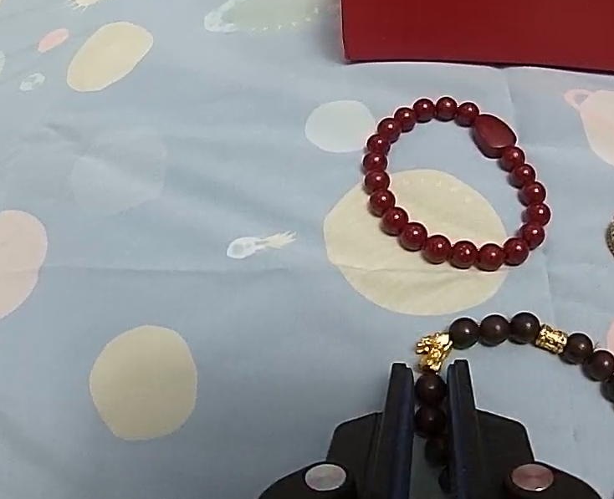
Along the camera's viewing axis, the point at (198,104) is 18.9 cm out.
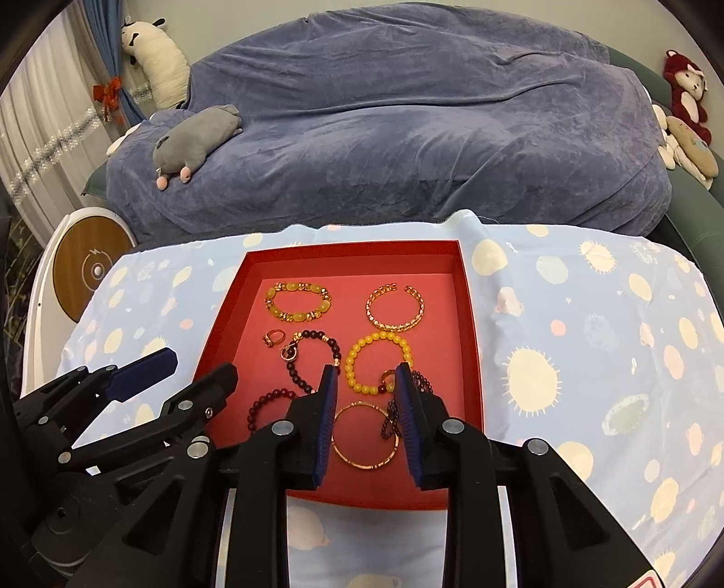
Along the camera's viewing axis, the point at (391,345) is 26.6 cm out.
